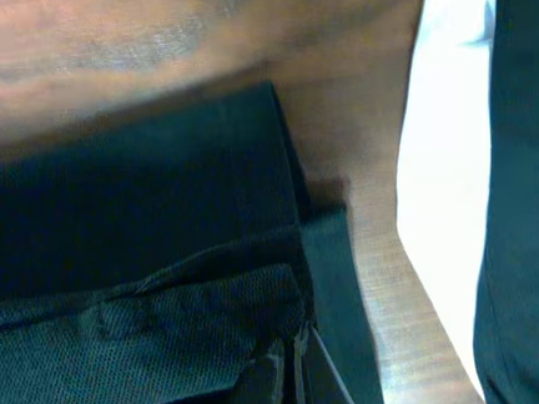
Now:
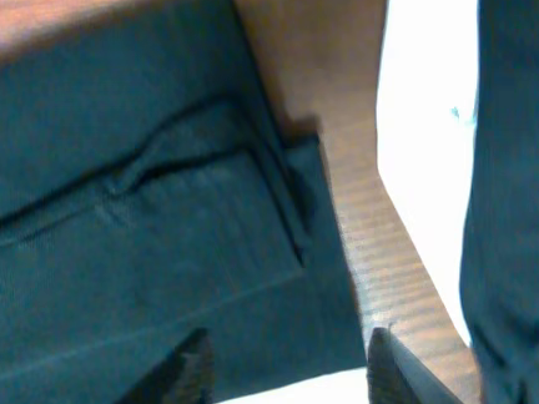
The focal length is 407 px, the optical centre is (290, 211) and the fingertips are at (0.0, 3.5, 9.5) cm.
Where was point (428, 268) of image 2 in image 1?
[444, 323]
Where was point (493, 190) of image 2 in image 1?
[504, 253]
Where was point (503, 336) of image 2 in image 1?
[517, 391]
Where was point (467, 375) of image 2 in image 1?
out of view
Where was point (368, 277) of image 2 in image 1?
[387, 329]
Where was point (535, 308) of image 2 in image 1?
out of view
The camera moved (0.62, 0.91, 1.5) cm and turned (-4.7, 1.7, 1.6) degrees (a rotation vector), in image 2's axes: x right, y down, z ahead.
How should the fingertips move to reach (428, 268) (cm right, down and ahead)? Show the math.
In image 1: (444, 323)
Lens distortion: small, but the shift is too small to rely on once the turn is undone
Depth: about 17.4 cm
Right of the camera = (x - centre x) * depth / focal length = (428 - 290) * 17.4 / 407 = 5.9 cm
Down from the camera = (y - centre y) * depth / focal length = (268 - 211) * 17.4 / 407 = 2.4 cm
Offset = (right, down, depth) - fingertips = (5.9, 2.4, 17.4) - (0.0, 3.5, 9.5) = (5.9, -1.1, 7.9) cm
Would the fingertips close on that exact spot? no
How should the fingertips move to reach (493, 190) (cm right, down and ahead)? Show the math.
In image 1: (504, 253)
Lens distortion: small, but the shift is too small to rely on once the turn is undone
Depth: about 15.1 cm
Right of the camera = (x - centre x) * depth / focal length = (493 - 290) * 15.1 / 407 = 7.5 cm
Down from the camera = (y - centre y) * depth / focal length = (190 - 211) * 15.1 / 407 = -0.8 cm
Offset = (right, down, depth) - fingertips = (7.5, -0.8, 15.1) - (0.0, 3.5, 9.5) = (7.5, -4.3, 5.6) cm
Would the fingertips close on that exact spot? no
